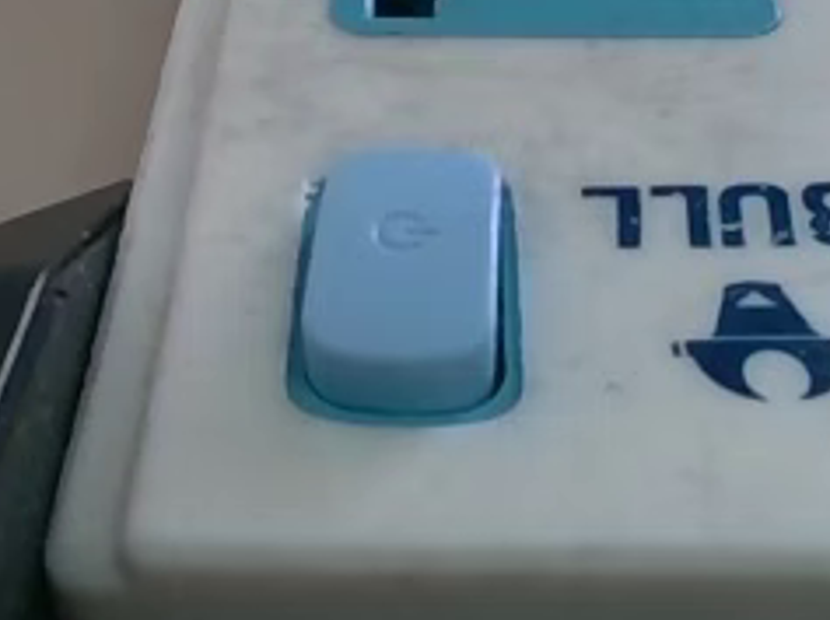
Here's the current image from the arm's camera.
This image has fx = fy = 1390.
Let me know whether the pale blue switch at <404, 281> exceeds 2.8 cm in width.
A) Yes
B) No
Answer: B) No
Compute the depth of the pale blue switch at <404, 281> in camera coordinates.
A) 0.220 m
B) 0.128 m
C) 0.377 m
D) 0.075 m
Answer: D) 0.075 m
